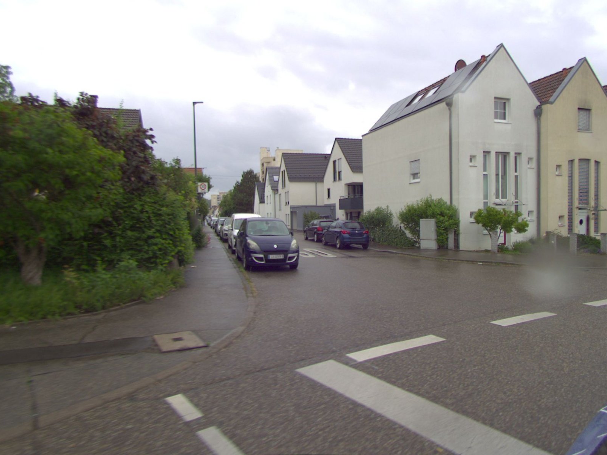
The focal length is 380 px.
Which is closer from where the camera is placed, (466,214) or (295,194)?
(466,214)

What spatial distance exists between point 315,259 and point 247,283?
6.07 m

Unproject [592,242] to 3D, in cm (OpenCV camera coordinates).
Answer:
(1380, 70, 1775)

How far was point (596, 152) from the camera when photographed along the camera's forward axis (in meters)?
20.4

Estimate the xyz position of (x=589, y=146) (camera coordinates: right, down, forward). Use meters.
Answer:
(15.63, -4.23, 20.25)

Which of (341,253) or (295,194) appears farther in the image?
(295,194)

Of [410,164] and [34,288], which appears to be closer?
[34,288]

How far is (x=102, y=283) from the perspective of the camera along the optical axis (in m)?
6.92

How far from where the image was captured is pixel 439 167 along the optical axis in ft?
64.8

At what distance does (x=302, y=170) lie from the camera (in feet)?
155

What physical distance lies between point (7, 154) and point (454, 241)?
669 inches

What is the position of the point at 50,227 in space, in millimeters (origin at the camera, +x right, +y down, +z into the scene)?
(-4096, -2, 6171)

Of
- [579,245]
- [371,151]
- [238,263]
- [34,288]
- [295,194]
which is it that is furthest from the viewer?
[295,194]

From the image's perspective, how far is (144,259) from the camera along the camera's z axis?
839 centimetres

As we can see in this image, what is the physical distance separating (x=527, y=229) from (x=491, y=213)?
430cm

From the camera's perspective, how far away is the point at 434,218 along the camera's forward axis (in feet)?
59.1

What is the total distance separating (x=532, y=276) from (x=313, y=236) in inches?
588

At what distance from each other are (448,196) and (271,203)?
41.6 meters

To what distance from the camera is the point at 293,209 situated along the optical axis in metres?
46.0

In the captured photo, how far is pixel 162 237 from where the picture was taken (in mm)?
8607

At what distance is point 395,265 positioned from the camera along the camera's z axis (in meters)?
13.1

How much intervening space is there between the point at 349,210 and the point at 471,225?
20104 millimetres

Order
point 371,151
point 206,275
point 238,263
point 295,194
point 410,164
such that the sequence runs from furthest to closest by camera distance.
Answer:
point 295,194
point 371,151
point 410,164
point 238,263
point 206,275
